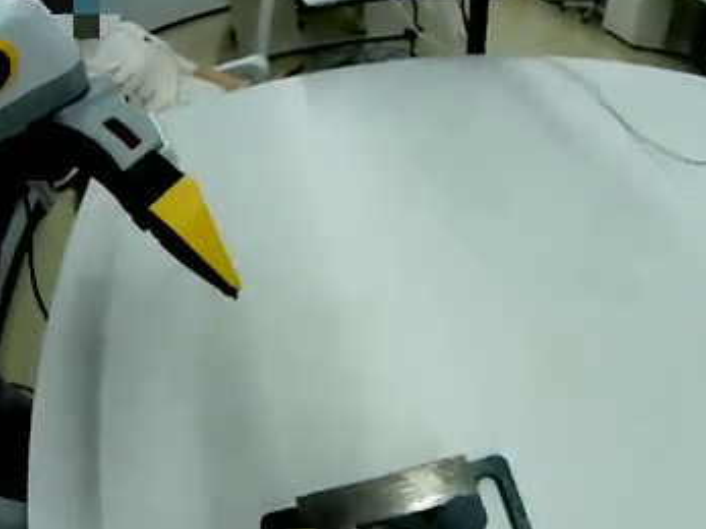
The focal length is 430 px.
Distance (the point at (x=184, y=39), the vise @ (x=397, y=507)) = 3.8 m
the vise @ (x=397, y=507)/the point at (x=336, y=210) farther from lens = The point at (x=336, y=210)
the point at (x=696, y=68) or the point at (x=515, y=448) farther away = The point at (x=696, y=68)
